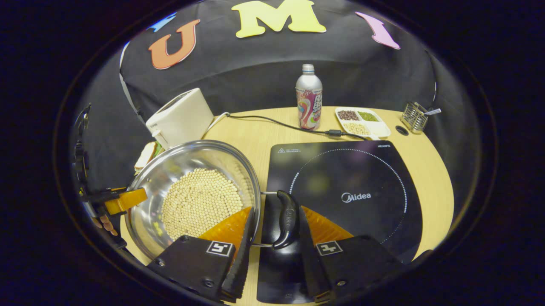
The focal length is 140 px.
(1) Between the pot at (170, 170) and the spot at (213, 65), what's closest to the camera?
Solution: the pot at (170, 170)
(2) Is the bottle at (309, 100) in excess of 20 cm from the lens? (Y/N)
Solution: Y
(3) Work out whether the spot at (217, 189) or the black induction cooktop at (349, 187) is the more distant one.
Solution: the spot at (217, 189)
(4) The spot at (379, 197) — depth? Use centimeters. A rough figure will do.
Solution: 15 cm
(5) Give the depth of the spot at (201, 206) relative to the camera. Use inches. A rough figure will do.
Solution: 8 in
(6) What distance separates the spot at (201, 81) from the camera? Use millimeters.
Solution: 451 mm
